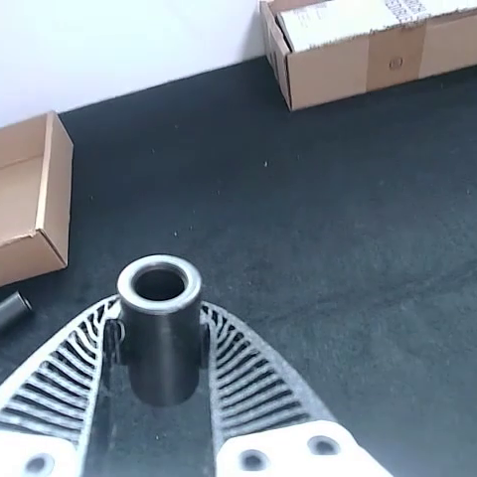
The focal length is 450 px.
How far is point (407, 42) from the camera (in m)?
0.332
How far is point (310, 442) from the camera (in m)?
0.078
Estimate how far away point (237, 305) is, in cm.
26.0
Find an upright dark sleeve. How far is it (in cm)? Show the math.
Position in the image: (160, 343)
Edge pixels: (125, 331), (200, 330)
Size in the image = sqrt((200 - 125)^2 + (331 - 330)^2) = 75 px
True size: about 1.9 cm
Depth = focal length * true size / size in the image = 450 * 1.9 / 75 = 11.4 cm
